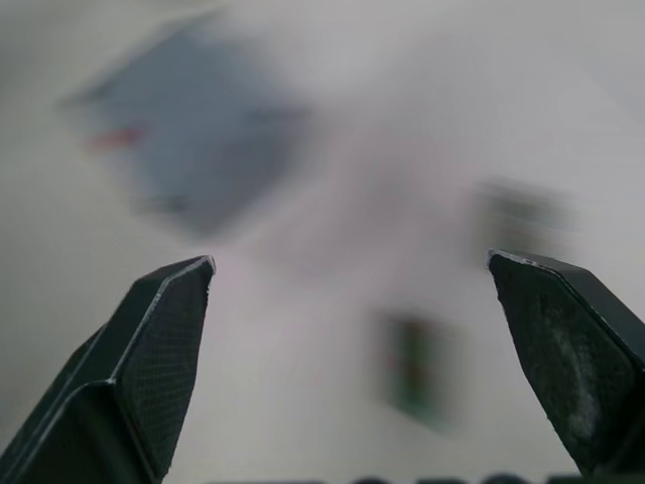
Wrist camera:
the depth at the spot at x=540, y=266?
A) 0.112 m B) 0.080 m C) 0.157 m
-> B) 0.080 m
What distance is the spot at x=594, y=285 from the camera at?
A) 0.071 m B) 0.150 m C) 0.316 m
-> A) 0.071 m
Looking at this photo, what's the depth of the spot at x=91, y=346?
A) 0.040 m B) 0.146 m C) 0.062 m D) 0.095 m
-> C) 0.062 m
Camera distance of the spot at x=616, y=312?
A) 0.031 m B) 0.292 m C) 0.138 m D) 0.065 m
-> D) 0.065 m
